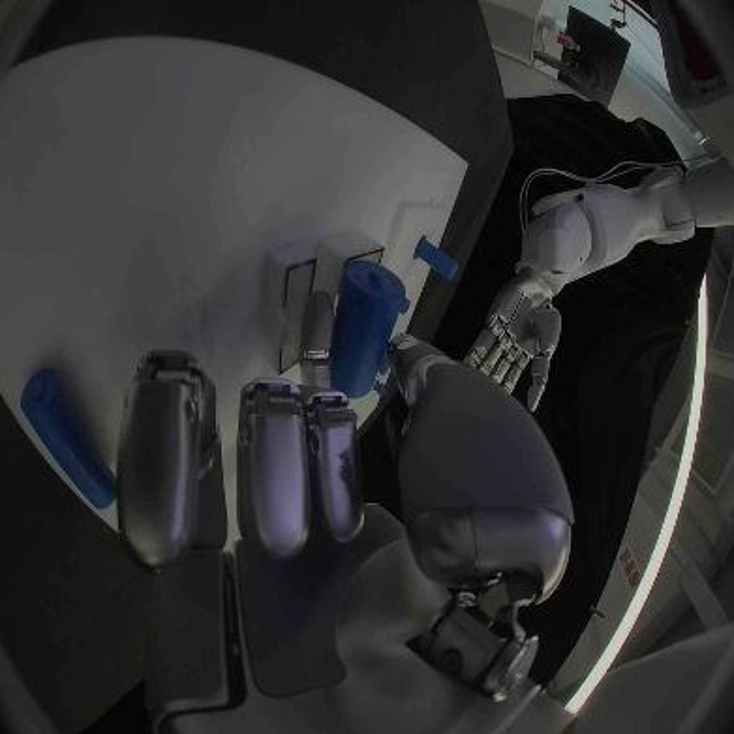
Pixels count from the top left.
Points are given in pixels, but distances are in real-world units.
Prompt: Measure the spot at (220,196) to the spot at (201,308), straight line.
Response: A string stretched from the spot at (220,196) to the spot at (201,308) would measure 1.4 inches.

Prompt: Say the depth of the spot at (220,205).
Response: In this image, the depth of the spot at (220,205) is roughly 2.9 inches.

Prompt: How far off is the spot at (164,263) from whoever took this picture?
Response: The z-distance from the camera to the spot at (164,263) is 2.6 inches.

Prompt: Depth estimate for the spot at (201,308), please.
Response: The picture puts the spot at (201,308) at a depth of 3.4 inches.

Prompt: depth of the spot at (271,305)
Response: The range from the camera to the spot at (271,305) is 4.6 inches.

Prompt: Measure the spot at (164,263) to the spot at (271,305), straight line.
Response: A straight line from the spot at (164,263) to the spot at (271,305) would be 2.2 inches long.

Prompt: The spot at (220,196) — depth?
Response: The z-distance from the camera to the spot at (220,196) is 2.8 inches.

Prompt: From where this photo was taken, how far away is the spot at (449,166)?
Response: The depth of the spot at (449,166) is 8.8 inches.

